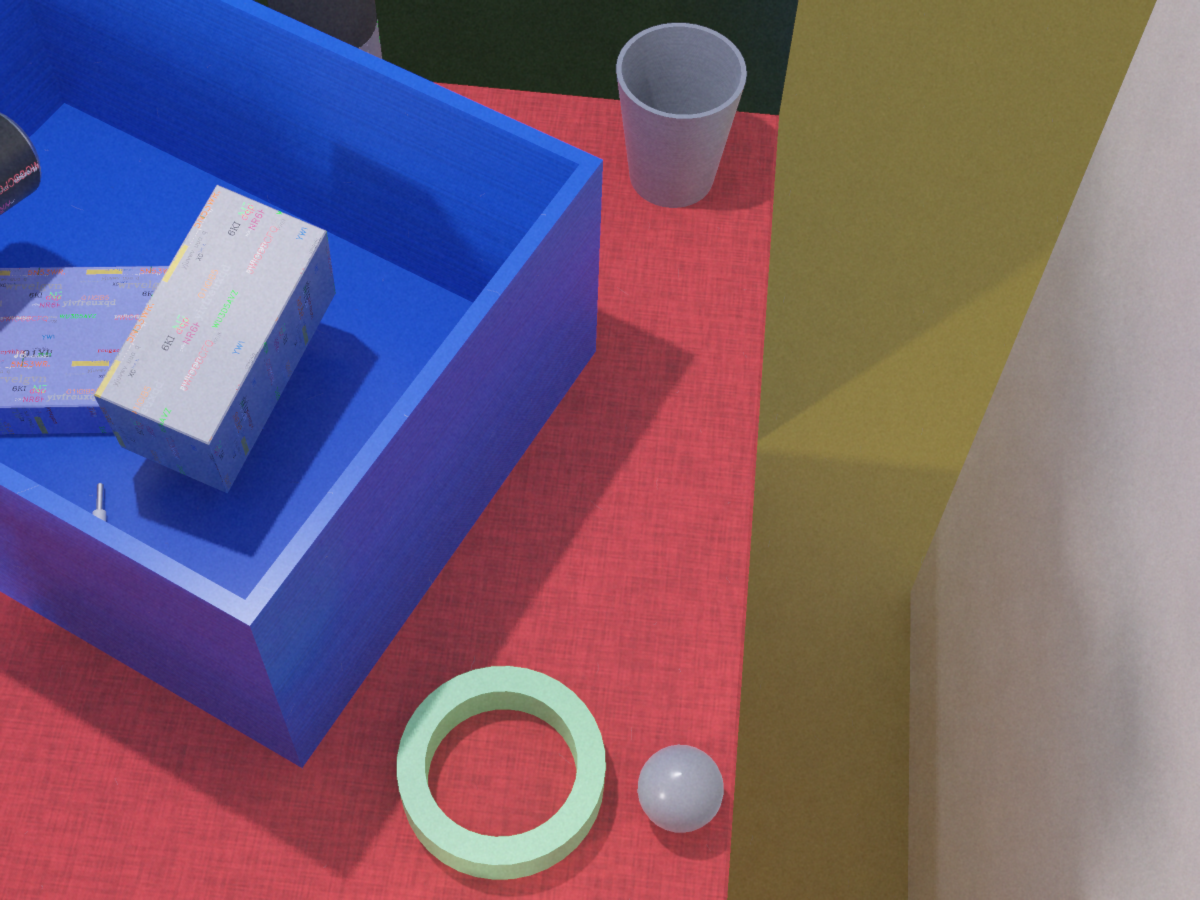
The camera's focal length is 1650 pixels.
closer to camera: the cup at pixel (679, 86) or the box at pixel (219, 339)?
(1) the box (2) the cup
(1)
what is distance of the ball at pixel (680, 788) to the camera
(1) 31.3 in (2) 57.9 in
(1)
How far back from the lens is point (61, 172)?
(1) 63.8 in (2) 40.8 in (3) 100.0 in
(2)
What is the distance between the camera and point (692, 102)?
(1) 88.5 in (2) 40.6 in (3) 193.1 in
(2)
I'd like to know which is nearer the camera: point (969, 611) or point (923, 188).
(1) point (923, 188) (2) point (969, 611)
(2)
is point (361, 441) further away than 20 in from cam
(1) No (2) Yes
(2)
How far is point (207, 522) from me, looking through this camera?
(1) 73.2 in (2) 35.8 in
(2)
